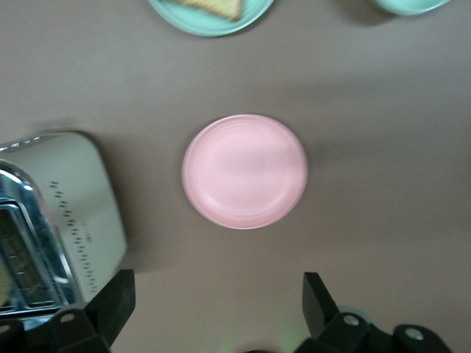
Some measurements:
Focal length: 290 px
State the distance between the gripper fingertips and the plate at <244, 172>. Approx. 33.1 cm
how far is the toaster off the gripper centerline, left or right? 19.9 cm to the left
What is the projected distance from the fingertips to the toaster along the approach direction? Approx. 17.2 cm
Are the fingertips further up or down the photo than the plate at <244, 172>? Down
